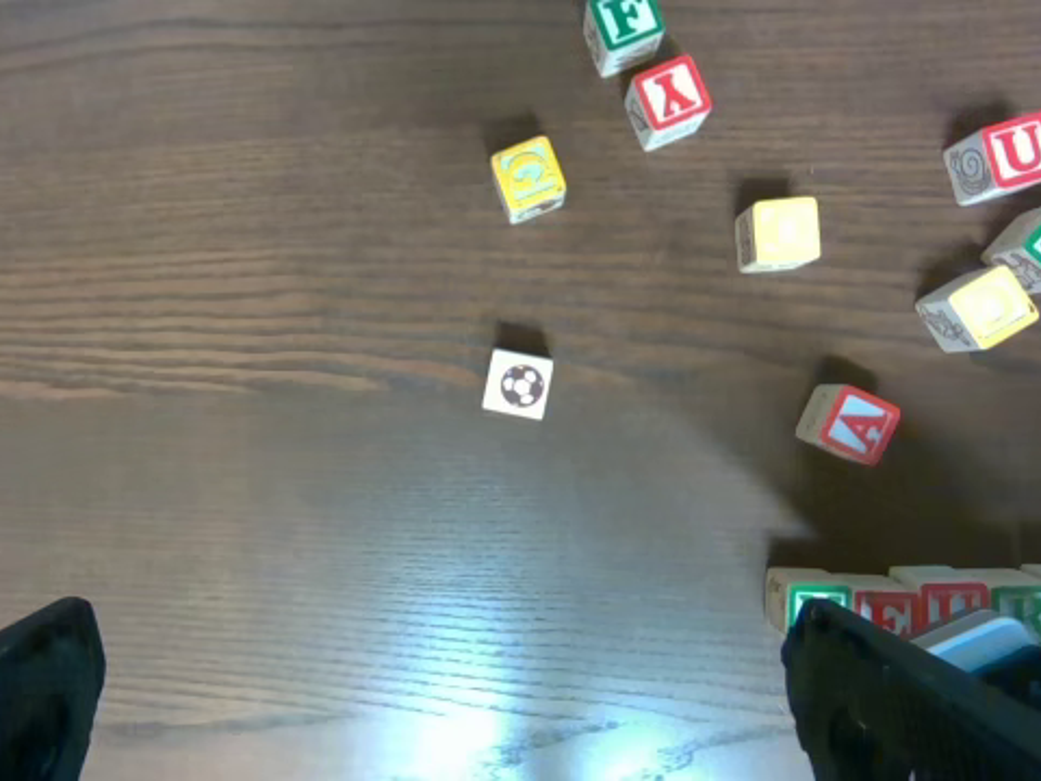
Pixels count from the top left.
the yellow cube at pixel (530, 181) depth (from camera): 351 millimeters.
the yellow cube at pixel (530, 181) est. width: 31 millimeters.
